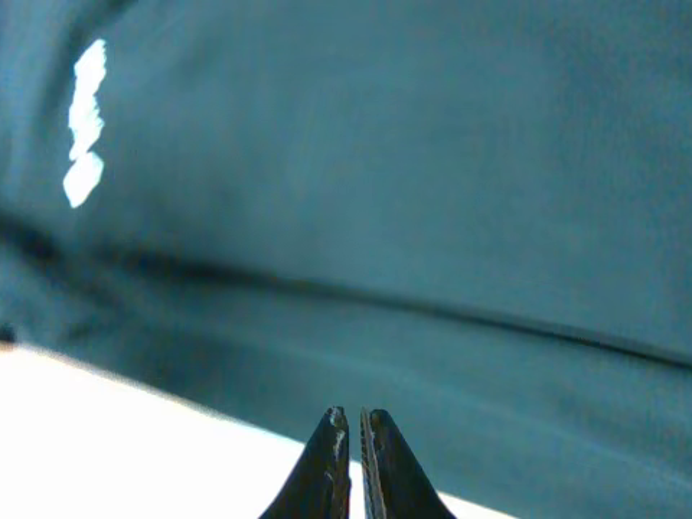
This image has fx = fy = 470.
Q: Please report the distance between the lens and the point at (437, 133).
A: 22.2 centimetres
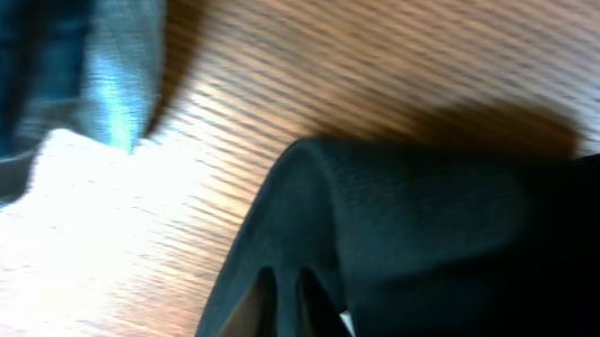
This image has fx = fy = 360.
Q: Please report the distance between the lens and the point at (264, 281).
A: 8.3 centimetres
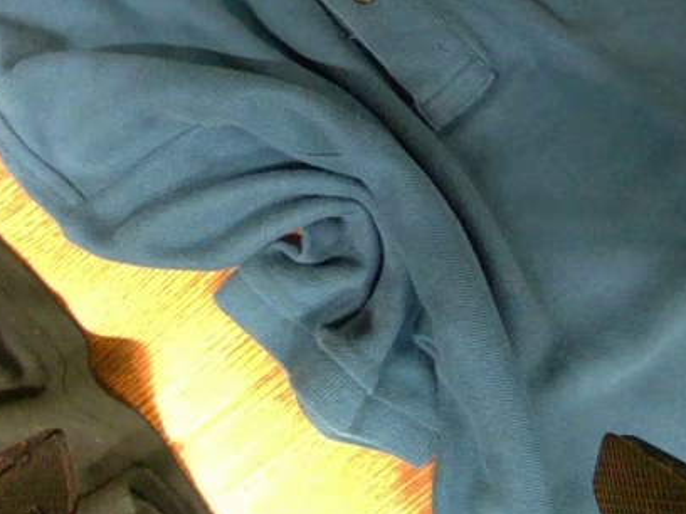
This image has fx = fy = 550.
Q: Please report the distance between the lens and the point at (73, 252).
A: 24.3 centimetres
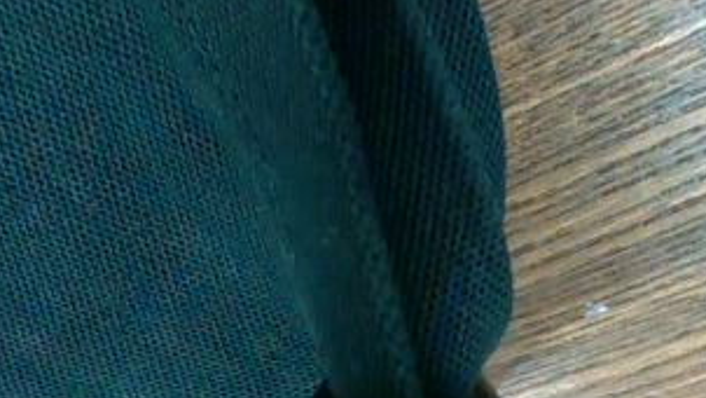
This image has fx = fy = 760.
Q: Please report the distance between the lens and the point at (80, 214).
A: 9.2 centimetres
